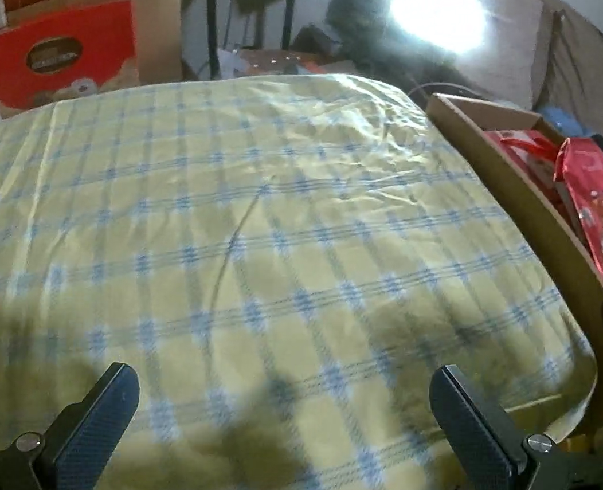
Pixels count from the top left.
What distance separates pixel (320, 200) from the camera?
25.8 cm.
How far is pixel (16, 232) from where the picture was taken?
19.8 cm.
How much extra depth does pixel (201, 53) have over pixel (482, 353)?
77.6 cm.
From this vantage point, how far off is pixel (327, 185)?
26.9 cm.
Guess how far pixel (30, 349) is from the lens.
15.0 cm.
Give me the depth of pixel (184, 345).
17.2 cm.
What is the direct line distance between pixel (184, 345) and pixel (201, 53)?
106.5 cm.
